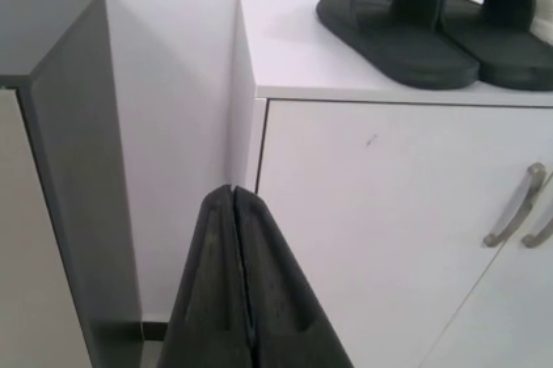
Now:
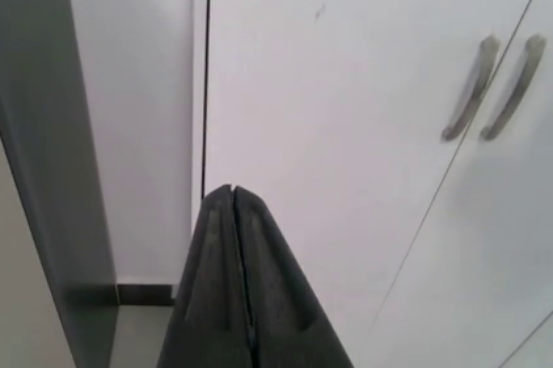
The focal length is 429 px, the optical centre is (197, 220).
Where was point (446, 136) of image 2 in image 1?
[488, 243]
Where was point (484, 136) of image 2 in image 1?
[525, 243]
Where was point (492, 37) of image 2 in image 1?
[538, 163]
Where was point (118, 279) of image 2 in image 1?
[144, 316]
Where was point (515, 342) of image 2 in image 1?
out of view
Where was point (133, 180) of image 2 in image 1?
[164, 231]
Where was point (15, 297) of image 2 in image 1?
[54, 361]
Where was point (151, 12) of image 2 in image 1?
[193, 86]
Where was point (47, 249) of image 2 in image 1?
[90, 325]
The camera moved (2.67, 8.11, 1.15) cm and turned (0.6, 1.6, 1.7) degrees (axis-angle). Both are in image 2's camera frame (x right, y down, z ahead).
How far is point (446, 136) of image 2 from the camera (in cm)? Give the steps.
Same point in image 1: (488, 243)
Lens distortion: small
Corrected for the turn = (488, 243) rotated by (-0.6, -1.6, -1.7) degrees = (472, 239)
Parallax in y = 239 − 136 = 103 px
Pixels from centre = 239 − 220 = 19 px
Depth = (focal length × move down − pixels from centre × move ahead) ÷ parallax = (429 × 8.11 − 19 × 1.15) ÷ 103 = (3479.19 − 21.85) ÷ 103 = 3457.34 ÷ 103 = 33.6 cm
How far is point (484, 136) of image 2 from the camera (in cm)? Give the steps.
Same point in image 1: (525, 243)
Lens distortion: small
Corrected for the turn = (525, 243) rotated by (-0.6, -1.6, -1.7) degrees = (507, 238)
Parallax in y = 238 − 136 = 102 px
Pixels from centre = 238 − 220 = 18 px
Depth = (focal length × move down − pixels from centre × move ahead) ÷ parallax = (429 × 8.11 − 18 × 1.15) ÷ 102 = (3479.19 − 20.7) ÷ 102 = 3458.49 ÷ 102 = 33.9 cm
